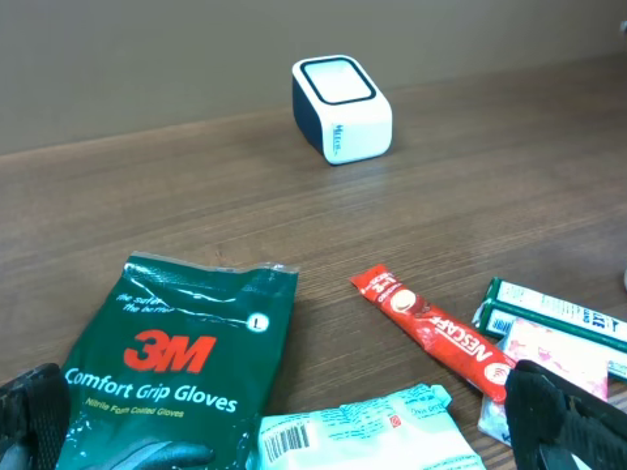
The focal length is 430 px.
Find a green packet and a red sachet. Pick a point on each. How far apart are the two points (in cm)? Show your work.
Green packet: at (174, 360), depth ~ 26.0 cm
Red sachet: at (443, 334), depth ~ 26.8 cm
Gap across the image ~ 16.9 cm
Depth gap = 26.8 - 26.0 = 0.8 cm
Total distance = sqrt(gap across the image**2 + depth gap**2) = sqrt(16.9**2 + 0.8**2) = 16.9 cm
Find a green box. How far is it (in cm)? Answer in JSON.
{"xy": [514, 302], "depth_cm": 27.9}
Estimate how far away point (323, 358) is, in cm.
28.3
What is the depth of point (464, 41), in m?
0.677
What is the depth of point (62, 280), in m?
0.348
